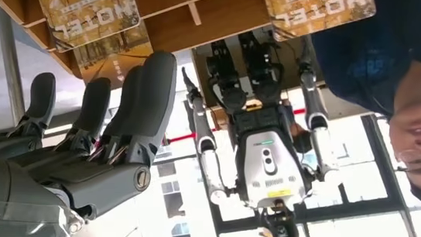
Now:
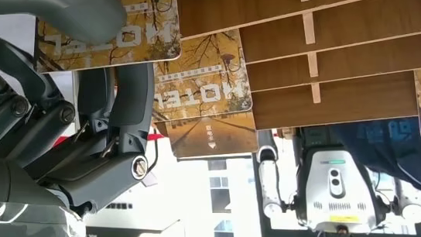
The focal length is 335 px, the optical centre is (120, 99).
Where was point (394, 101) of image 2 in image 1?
[254, 15]
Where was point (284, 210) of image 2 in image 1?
[228, 194]
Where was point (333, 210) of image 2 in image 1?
[269, 186]
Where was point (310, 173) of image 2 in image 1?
[246, 156]
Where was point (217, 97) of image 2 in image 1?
[111, 19]
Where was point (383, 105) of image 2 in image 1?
[247, 19]
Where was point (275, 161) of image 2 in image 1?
[214, 150]
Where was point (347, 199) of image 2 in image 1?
[280, 174]
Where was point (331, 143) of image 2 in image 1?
[260, 126]
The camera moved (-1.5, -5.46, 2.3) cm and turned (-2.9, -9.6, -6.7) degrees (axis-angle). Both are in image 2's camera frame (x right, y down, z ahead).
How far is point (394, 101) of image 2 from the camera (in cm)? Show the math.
Same point in image 1: (254, 15)
Lens distortion: small
Without the rotation = (254, 15) rotated by (2.9, 9.6, 6.7) degrees = (338, 10)
Disparity in y = 10 − 101 = -91 px
Pixels from centre = 10 − 99 = -89 px
Depth = (focal length × move down − pixels from centre × move ahead) / disparity = (335 × (-5.46) − (-89) × 2.3) / (-91) = (-1829.1 − (-204.7)) / (-91) = -1624.4 / (-91) = 17.9 cm
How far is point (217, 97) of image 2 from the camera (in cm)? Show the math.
Same point in image 1: (111, 19)
Lens distortion: small
Without the rotation = (111, 19) rotated by (2.9, 9.6, 6.7) degrees = (178, 3)
Disparity in y = 3 − 97 = -94 px
Pixels from centre = 3 − 99 = -96 px
Depth = (focal length × move down − pixels from centre × move ahead) / disparity = (335 × (-5.46) − (-96) × 2.3) / (-94) = (-1829.1 − (-220.8)) / (-94) = -1608.3 / (-94) = 17.1 cm
